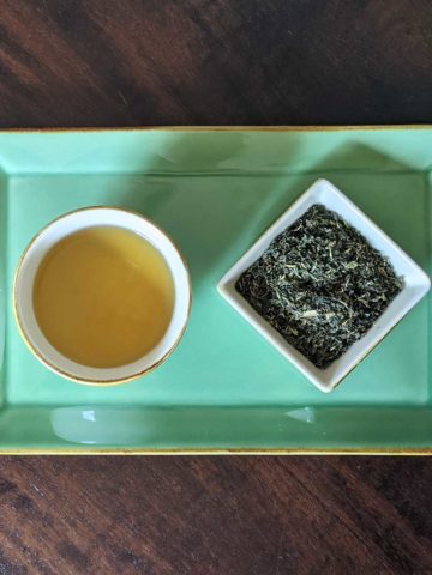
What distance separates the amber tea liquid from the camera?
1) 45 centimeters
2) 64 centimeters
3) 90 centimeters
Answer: 1
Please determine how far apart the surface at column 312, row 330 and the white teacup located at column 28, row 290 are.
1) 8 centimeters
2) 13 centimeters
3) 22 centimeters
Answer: 2
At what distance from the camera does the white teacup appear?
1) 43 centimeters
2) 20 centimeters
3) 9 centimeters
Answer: 1
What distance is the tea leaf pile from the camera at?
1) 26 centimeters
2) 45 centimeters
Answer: 2
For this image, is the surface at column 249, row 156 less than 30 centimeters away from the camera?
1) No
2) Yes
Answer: 1
